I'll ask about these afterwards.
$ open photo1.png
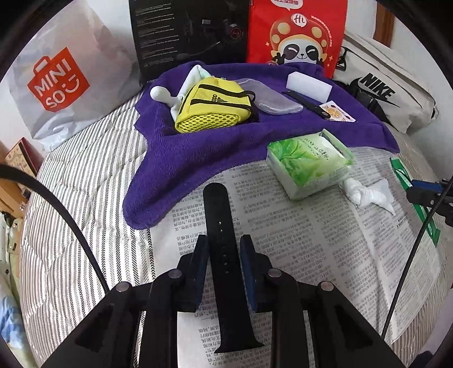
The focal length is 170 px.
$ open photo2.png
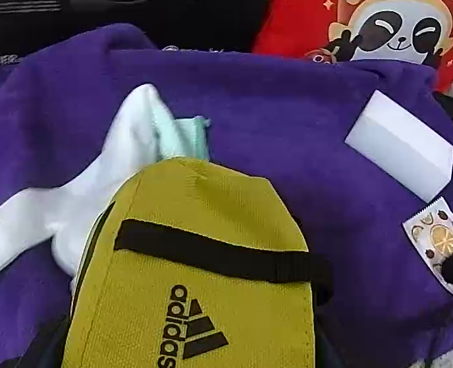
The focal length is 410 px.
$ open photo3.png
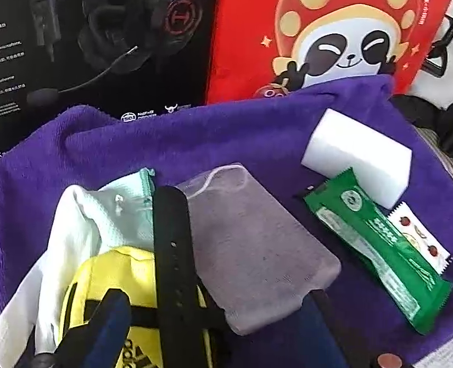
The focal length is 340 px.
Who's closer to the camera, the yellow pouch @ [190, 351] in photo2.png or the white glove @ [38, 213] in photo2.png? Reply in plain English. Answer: The yellow pouch sits closer.
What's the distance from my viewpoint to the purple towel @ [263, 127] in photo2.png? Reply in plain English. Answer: 27.0 centimetres from the camera.
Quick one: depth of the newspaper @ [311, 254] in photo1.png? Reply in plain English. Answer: About 11.7 centimetres.
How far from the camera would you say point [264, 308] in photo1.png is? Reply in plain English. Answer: Estimated at 6.1 centimetres.
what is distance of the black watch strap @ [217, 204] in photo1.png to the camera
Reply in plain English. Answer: Close to 13.7 centimetres.
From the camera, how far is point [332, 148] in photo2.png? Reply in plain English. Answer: It's about 28.0 centimetres away.
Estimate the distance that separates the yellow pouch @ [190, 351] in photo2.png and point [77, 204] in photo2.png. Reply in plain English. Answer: Straight line: 9.4 centimetres.
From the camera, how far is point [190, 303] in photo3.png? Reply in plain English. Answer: 14.9 centimetres.
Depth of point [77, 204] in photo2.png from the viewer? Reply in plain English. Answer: About 16.0 centimetres.
